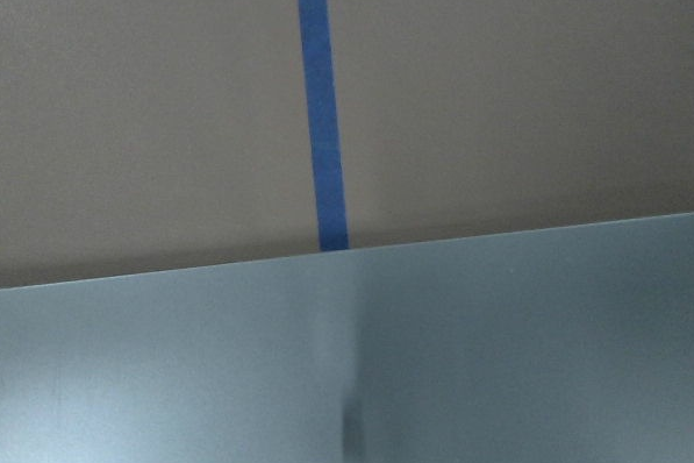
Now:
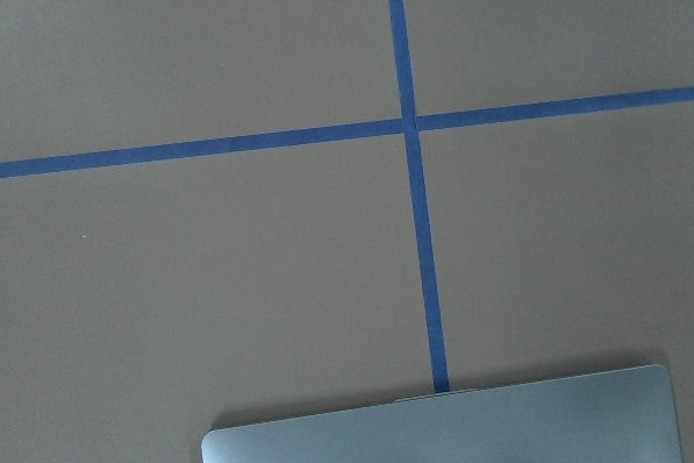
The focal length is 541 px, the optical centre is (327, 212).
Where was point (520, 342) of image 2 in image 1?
[491, 163]
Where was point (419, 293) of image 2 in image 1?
[295, 63]
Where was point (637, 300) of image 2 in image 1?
out of view
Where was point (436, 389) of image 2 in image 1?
[323, 246]
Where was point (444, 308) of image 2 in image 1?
[344, 94]
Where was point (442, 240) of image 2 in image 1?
out of view
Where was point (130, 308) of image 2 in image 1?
out of view
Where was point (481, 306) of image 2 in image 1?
[417, 91]
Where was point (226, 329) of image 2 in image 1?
out of view
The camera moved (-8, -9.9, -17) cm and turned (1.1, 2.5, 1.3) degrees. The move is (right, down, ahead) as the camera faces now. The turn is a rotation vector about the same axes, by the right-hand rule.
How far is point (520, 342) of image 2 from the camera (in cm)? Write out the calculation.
In image 1: (491, 163)
Lens distortion: small
With the camera's turn undone = (491, 163) rotated by (-1.1, -2.5, -1.3) degrees = (464, 171)
Disparity in y = 171 - 342 = -171 px
Pixels from centre = 171 - 212 = -41 px
Depth = (focal length × move down - pixels from centre × move ahead) / disparity = (541 × (-9.9) - (-41) × (-17)) / (-171) = (-5355.9 - 697) / (-171) = -6052.9 / (-171) = 35.4 cm
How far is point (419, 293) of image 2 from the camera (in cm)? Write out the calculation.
In image 1: (295, 63)
Lens distortion: small
With the camera's turn undone = (295, 63) rotated by (-1.1, -2.5, -1.3) degrees = (268, 75)
Disparity in y = 75 - 293 = -218 px
Pixels from centre = 75 - 212 = -137 px
Depth = (focal length × move down - pixels from centre × move ahead) / disparity = (541 × (-9.9) - (-137) × (-17)) / (-218) = (-5355.9 - 2329) / (-218) = -7684.9 / (-218) = 35.3 cm
